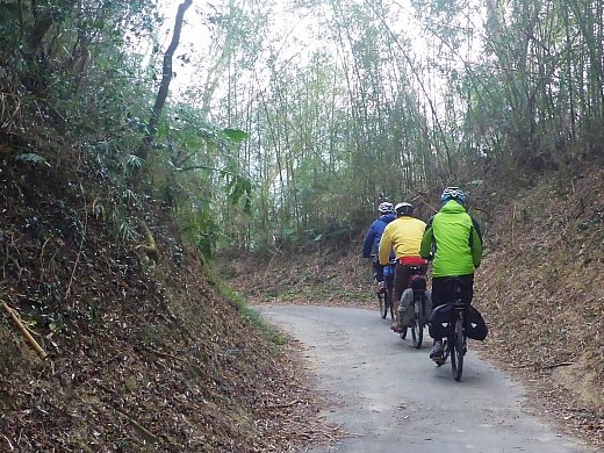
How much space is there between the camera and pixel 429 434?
20.8 ft

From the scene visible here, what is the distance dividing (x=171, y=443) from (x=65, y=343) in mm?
993

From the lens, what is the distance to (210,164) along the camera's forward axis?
12.4m

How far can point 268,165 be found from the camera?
25.9 meters

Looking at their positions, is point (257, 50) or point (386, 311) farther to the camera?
point (257, 50)

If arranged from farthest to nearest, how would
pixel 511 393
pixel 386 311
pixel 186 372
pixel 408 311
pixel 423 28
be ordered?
1. pixel 423 28
2. pixel 386 311
3. pixel 408 311
4. pixel 511 393
5. pixel 186 372

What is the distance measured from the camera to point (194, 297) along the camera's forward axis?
8.77 m

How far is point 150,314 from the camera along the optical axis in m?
6.80

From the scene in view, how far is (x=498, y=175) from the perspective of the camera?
18.3 meters

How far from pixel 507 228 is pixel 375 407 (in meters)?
9.70

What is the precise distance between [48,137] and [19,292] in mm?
1824

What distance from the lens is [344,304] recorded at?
18884mm

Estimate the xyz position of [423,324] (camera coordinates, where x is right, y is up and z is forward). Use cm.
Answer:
(168, -136, 1024)

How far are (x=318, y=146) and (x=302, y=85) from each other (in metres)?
2.12

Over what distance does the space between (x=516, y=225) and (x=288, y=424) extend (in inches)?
400

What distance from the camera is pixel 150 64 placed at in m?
9.84

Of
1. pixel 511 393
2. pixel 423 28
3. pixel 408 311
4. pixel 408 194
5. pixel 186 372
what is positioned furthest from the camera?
pixel 408 194

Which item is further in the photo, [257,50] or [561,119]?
[257,50]

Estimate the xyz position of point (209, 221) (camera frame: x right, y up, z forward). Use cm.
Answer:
(-147, 8, 1201)

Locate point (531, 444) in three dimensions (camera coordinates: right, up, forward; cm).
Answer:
(187, -178, 599)

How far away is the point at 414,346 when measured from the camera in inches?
420

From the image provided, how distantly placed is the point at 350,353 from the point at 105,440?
6406 millimetres
